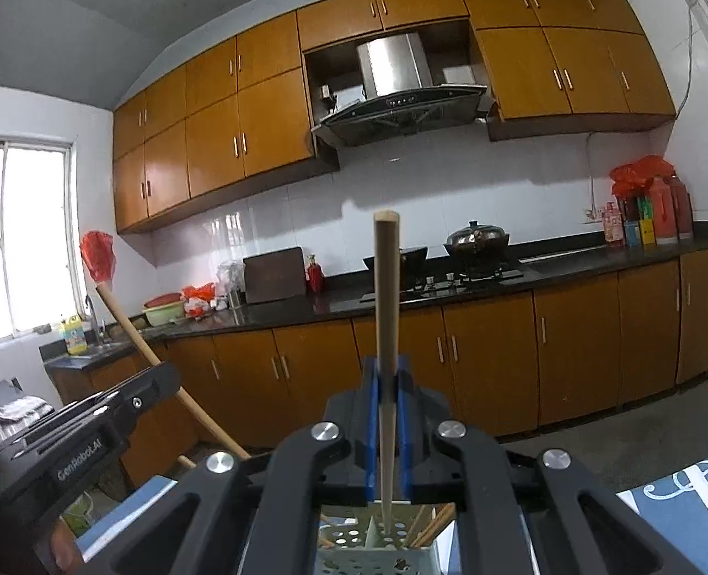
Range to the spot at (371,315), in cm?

~139.0cm

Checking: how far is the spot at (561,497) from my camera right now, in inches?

~2.0in

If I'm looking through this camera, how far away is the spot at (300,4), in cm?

~147.3cm

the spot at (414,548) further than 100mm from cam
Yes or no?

yes

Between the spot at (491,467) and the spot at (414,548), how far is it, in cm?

~23.8cm

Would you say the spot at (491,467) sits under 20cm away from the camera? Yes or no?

yes

